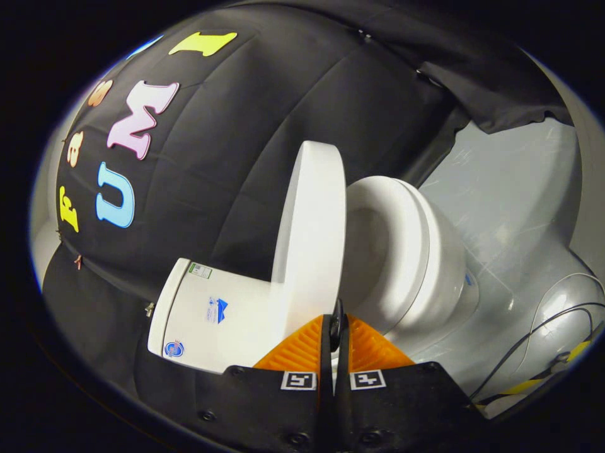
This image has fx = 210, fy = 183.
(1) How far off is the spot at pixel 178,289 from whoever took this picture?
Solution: 40.0 cm
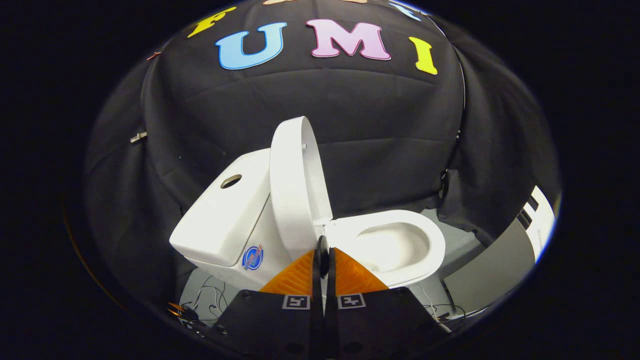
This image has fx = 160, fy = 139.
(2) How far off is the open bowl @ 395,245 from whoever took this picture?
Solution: 52.3 cm
